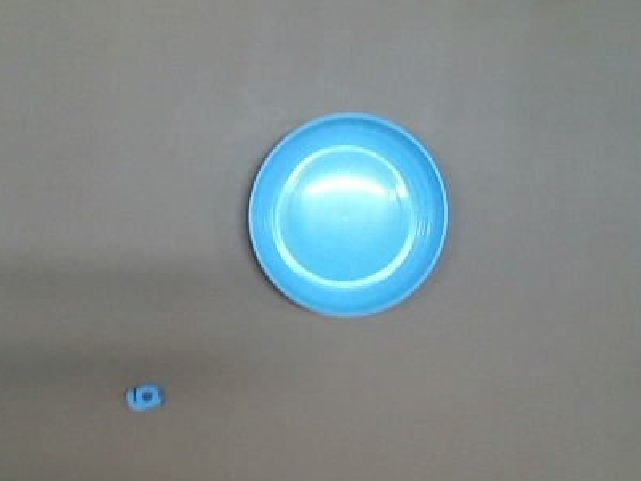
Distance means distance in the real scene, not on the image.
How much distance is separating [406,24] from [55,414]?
1.741ft

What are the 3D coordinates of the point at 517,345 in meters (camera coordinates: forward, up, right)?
(0.671, -0.114, 0.210)

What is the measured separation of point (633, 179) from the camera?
0.675 metres

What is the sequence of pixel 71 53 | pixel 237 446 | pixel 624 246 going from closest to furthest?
pixel 71 53 < pixel 237 446 < pixel 624 246

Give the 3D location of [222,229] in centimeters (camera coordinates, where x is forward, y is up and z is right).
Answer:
(62.1, 1.1, -9.9)

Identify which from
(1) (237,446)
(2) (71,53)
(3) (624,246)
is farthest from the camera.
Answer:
(3) (624,246)

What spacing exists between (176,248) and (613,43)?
0.488m

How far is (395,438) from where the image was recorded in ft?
2.163

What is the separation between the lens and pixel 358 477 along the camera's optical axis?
657mm

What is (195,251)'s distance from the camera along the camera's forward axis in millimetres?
618

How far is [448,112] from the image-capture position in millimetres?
644

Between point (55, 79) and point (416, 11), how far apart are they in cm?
35.8

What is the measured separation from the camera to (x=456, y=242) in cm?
65.4

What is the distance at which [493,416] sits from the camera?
2.207ft

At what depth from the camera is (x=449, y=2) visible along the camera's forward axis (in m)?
0.637

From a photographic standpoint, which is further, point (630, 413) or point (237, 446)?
point (630, 413)

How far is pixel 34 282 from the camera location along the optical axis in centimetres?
59.8

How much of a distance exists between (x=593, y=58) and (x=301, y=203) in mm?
333

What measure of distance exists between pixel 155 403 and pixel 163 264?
14.4 centimetres

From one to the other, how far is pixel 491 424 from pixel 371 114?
1.165 feet

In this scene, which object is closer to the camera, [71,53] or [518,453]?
[71,53]

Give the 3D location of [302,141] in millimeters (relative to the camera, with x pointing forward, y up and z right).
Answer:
(611, 95, -18)

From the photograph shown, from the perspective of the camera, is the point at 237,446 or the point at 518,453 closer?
the point at 237,446
